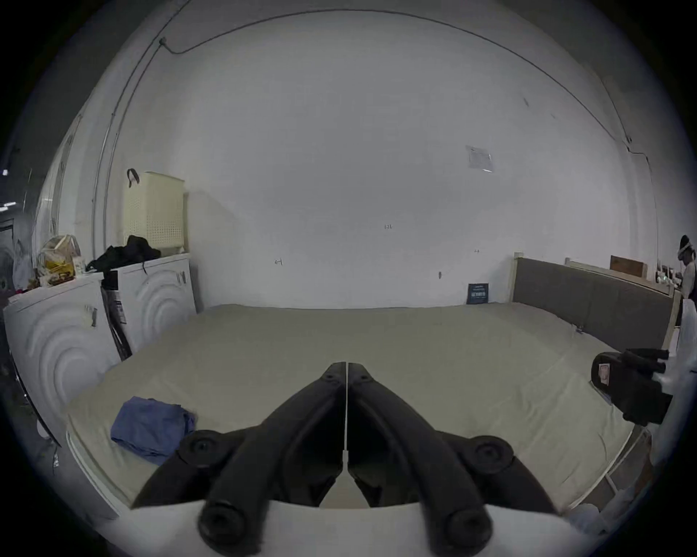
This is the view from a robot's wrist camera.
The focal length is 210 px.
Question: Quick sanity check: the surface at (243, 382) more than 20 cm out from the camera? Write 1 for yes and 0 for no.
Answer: 1

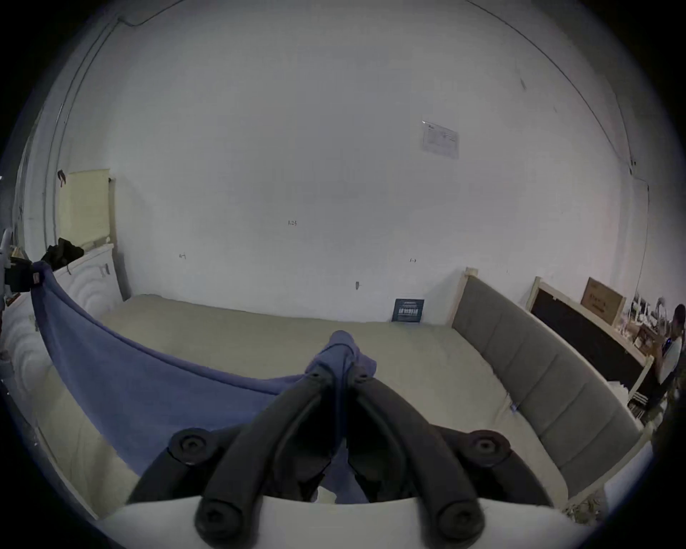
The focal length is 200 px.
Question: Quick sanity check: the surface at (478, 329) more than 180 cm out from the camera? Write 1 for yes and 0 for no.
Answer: 0

